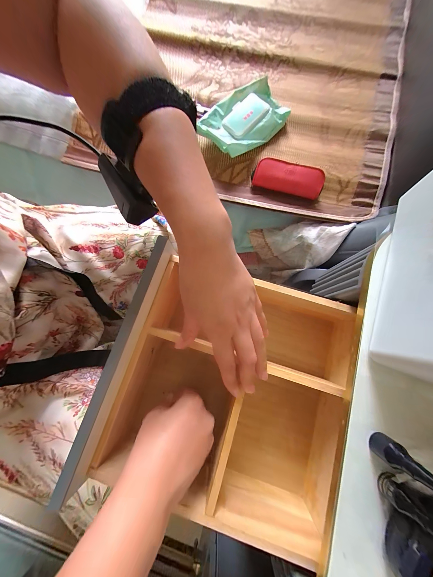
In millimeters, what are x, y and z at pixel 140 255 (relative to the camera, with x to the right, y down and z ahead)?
(-149, -65, 368)

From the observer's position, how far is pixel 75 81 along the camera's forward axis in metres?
0.15

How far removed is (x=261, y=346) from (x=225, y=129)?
1.573 ft

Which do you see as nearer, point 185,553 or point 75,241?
point 75,241

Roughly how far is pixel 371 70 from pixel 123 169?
0.69 m

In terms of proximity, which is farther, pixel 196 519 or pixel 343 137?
pixel 343 137

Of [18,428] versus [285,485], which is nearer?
[285,485]

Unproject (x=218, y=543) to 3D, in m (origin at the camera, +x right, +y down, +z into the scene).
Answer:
(0.005, 0.651, 0.479)

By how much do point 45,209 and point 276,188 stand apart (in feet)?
1.49

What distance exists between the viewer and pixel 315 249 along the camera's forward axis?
385 mm

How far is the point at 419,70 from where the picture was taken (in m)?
0.47

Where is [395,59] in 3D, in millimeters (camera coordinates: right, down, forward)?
(435, -557, 457)

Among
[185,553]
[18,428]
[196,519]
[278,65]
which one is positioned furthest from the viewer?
[185,553]

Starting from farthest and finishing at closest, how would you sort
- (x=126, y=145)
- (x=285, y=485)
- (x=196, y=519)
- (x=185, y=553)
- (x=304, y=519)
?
(x=185, y=553) → (x=285, y=485) → (x=304, y=519) → (x=196, y=519) → (x=126, y=145)

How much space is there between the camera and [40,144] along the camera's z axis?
509 millimetres

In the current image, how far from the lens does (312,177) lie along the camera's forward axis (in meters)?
0.37

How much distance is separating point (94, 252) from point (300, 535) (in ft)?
1.58

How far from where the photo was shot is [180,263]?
0.16 metres

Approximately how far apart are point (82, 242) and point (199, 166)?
31.2 cm

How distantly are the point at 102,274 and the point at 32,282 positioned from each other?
0.10 meters

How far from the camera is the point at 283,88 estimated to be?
18.20 inches

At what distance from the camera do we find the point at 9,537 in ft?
1.88

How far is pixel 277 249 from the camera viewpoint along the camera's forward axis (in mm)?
426
